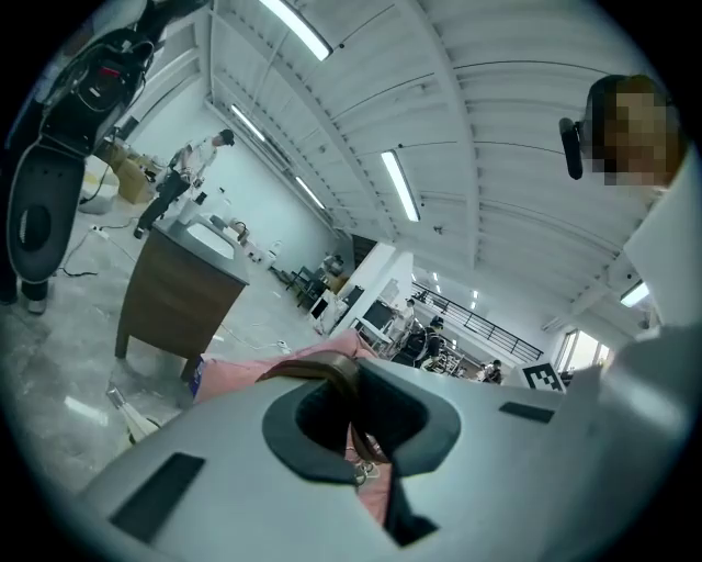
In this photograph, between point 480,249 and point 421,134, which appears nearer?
point 421,134

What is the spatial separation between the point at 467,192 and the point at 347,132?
198.4 cm

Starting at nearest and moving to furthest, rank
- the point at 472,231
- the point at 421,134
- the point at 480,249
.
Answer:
the point at 421,134 < the point at 472,231 < the point at 480,249

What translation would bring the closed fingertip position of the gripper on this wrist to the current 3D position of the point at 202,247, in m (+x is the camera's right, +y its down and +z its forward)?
(-0.677, -0.198, 0.479)

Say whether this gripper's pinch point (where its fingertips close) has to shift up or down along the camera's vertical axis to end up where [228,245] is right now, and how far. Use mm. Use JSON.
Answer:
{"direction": "up", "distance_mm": 288}

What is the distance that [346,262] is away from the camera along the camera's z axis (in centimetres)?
490.4

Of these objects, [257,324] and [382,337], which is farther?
[382,337]

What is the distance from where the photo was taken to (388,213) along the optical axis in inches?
135.38

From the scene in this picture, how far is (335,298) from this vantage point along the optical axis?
11.281 feet

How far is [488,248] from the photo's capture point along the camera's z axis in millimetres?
2188

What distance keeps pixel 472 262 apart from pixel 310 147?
391.6 cm

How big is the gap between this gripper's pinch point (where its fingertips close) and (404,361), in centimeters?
237.6

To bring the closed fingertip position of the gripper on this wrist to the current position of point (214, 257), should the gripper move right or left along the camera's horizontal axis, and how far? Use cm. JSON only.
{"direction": "left", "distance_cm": 62.6}

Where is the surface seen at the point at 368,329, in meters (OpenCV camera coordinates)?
(0.332, 1.002, 3.198)

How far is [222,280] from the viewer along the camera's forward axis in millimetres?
611

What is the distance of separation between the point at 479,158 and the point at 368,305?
3.148 meters

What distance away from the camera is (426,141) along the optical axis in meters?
1.492

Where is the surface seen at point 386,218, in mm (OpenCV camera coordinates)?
(796, -1369, 3557)

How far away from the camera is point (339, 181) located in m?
3.530

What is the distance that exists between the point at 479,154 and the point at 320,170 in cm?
343.0

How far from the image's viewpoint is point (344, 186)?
3548 mm

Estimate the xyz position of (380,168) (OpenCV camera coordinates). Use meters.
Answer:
(0.473, -1.833, 2.405)

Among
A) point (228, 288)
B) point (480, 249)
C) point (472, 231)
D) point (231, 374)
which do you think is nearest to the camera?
point (231, 374)

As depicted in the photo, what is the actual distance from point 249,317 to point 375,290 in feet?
8.256

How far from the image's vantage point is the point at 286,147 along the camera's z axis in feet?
10.293

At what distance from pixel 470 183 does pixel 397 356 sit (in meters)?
2.355

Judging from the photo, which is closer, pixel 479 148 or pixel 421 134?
pixel 479 148
